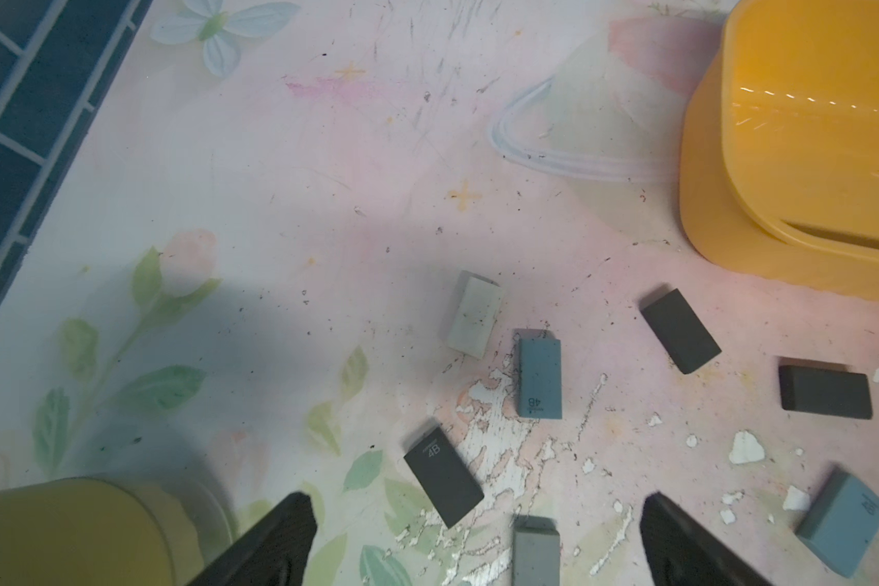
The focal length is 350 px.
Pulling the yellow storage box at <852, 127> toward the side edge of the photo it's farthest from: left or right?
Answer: left
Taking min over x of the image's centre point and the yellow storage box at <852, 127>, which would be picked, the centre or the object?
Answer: the centre
